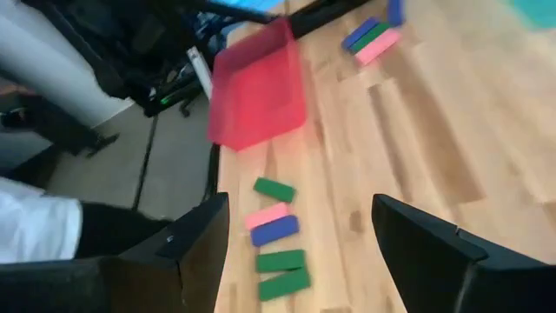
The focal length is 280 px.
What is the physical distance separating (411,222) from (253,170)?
17.80 inches

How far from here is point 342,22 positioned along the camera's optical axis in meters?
0.592

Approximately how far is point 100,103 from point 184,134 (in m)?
1.352

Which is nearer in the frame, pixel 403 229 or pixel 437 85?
pixel 403 229

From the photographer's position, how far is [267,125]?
506mm

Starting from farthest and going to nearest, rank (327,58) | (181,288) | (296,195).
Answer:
(327,58) > (296,195) > (181,288)

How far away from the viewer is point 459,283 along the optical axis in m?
0.064

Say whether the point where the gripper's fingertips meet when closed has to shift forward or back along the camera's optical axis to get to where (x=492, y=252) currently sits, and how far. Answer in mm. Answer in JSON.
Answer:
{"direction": "back", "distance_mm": 45}

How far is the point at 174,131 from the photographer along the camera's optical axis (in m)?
2.324

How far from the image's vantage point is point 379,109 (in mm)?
448

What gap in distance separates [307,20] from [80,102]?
3053 millimetres

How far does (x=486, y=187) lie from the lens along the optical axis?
326 mm

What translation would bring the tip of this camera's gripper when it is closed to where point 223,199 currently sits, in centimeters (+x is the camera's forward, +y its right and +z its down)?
(-1.2, -3.1, -0.4)

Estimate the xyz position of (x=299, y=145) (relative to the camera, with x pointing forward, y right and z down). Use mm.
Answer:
(496, 29, -19)

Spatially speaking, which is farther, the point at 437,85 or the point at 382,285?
the point at 437,85

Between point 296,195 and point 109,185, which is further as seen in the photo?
point 109,185

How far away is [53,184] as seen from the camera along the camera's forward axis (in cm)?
303.9

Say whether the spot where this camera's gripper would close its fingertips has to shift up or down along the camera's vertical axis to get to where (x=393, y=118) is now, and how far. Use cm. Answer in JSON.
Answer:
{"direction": "up", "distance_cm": 7.6}

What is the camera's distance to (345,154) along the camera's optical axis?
44.2cm

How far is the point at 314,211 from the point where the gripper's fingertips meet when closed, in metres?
0.324

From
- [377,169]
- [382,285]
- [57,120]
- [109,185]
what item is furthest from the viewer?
[57,120]

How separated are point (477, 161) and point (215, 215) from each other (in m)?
0.369

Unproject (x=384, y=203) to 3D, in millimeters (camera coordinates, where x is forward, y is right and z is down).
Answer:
(96, 35, 16)

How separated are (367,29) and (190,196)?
1.618 m

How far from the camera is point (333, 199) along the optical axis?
41.7 centimetres

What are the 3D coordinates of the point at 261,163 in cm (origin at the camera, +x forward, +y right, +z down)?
(52.1, -3.9, 1.4)

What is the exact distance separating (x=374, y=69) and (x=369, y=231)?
28.1 cm
